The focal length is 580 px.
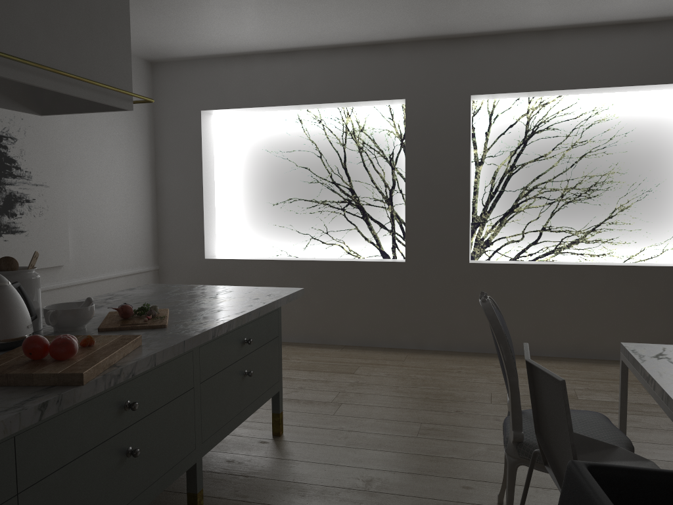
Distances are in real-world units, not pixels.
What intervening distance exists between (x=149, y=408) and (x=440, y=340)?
3.12m

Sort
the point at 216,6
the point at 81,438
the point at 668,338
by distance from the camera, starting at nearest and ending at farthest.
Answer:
the point at 81,438 < the point at 216,6 < the point at 668,338

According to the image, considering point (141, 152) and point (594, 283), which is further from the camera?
point (141, 152)

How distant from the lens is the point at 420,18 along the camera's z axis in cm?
388

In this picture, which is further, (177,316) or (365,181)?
(365,181)

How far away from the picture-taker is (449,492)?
7.53 ft

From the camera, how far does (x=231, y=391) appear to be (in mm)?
2320

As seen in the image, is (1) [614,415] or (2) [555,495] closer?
(2) [555,495]

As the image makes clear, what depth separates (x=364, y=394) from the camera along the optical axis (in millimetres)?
3507

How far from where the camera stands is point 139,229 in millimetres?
4870

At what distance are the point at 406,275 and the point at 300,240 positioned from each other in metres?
1.12

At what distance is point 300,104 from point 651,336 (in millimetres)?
3157

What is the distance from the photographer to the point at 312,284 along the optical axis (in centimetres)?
480

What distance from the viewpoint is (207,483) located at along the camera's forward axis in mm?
2388

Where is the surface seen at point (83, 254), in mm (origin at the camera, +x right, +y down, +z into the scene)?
(-1831, 17, 4213)

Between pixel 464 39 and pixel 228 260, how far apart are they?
2584mm

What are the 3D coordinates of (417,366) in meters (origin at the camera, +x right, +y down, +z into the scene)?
(0.57, 0.80, 4.10)

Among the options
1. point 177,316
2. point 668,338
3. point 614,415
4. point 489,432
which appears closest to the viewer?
point 177,316

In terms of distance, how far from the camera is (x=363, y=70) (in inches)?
179

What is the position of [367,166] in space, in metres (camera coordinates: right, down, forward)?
(0.27, -0.74, 5.02)

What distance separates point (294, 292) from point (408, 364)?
1.67m

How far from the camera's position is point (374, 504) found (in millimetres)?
2213

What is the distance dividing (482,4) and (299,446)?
9.30ft
